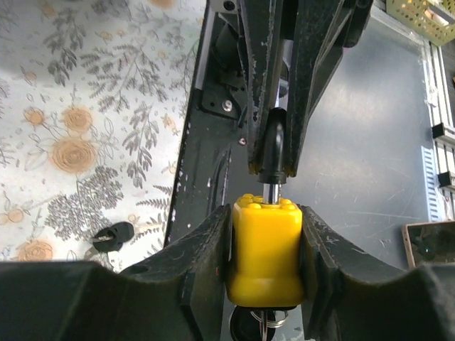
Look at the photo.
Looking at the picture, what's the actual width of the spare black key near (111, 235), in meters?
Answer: 0.027 m
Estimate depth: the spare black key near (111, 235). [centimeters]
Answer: 31.1 cm
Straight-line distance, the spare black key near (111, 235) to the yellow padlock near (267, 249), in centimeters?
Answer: 26.2 cm
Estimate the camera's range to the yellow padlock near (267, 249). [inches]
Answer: 4.3 in
